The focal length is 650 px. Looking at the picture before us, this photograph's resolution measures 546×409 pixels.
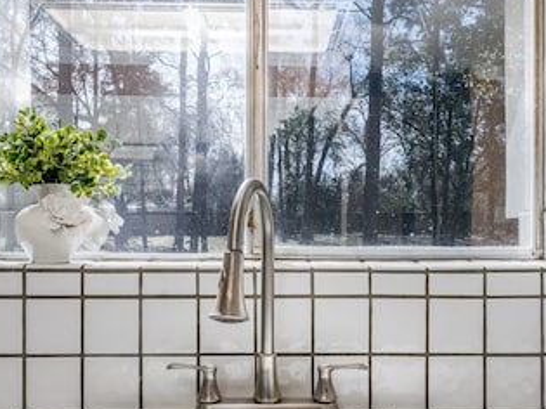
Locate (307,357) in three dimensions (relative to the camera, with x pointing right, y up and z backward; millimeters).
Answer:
(67, -292, -1214)

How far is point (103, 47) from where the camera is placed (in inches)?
55.7

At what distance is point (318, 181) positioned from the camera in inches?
54.6

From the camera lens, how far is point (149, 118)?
141 cm

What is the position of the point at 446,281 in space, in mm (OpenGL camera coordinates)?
(332, -148, -1224)

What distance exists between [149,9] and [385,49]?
1.67 feet

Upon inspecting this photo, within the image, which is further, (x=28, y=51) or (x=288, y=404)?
(x=28, y=51)

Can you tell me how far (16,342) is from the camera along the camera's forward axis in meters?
1.22

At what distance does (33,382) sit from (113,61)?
0.68 metres

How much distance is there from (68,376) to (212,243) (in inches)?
15.5

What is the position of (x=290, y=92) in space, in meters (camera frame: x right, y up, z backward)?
(0.04, 0.24, -1.39)

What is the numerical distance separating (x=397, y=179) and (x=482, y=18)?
39 cm

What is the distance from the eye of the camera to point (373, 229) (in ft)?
4.54

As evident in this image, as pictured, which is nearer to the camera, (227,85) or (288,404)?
(288,404)

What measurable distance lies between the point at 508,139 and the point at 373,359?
22.3 inches

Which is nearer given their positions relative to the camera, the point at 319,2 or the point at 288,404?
the point at 288,404

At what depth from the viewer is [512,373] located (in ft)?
3.97

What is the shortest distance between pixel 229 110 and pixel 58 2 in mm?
429

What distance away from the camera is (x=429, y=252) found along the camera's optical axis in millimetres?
1375

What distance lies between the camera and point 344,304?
1.22 metres

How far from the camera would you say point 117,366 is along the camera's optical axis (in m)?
1.22
